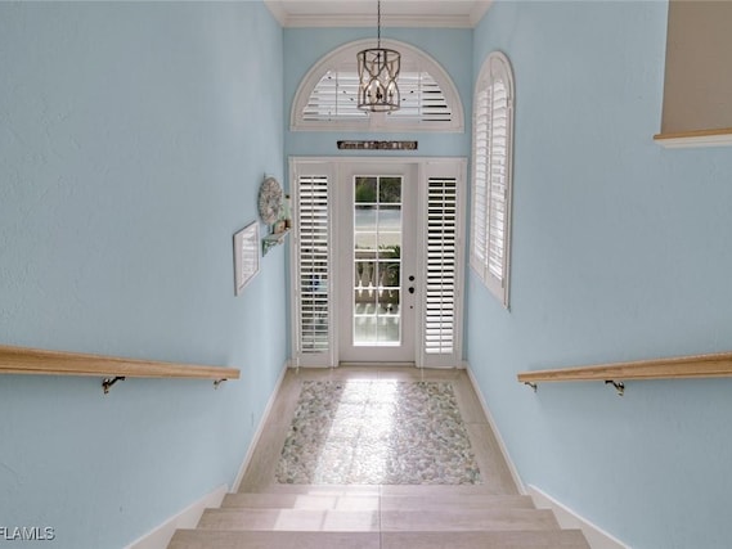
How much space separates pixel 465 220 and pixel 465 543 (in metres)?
4.12

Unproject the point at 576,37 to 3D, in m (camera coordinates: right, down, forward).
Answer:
(1.04, -1.17, 3.10)

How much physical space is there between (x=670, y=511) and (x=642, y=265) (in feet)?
2.76

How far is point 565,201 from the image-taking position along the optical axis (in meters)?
3.22

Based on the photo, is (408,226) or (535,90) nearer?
(535,90)

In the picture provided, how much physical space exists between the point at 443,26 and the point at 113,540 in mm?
5450

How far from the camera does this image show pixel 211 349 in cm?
353

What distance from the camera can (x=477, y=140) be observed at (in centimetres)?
591

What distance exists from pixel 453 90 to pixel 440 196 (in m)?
1.05

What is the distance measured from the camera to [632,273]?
2360 millimetres

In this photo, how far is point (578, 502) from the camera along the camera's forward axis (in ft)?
9.74

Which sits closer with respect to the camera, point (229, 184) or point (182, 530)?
point (182, 530)

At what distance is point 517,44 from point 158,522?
364 cm

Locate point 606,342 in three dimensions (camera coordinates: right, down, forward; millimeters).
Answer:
(1005, 285, 2620)

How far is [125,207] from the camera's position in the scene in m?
2.28

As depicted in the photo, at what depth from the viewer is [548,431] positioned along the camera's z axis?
349 cm

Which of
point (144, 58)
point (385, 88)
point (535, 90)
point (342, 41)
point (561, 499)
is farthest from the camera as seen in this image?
point (342, 41)

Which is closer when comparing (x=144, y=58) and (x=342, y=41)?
(x=144, y=58)

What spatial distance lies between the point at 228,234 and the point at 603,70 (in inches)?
91.6

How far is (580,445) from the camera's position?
2.93 m

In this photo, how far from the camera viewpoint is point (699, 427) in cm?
192

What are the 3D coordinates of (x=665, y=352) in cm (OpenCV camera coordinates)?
(101, 27, 212)

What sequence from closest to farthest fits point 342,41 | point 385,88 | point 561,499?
point 561,499 < point 385,88 < point 342,41
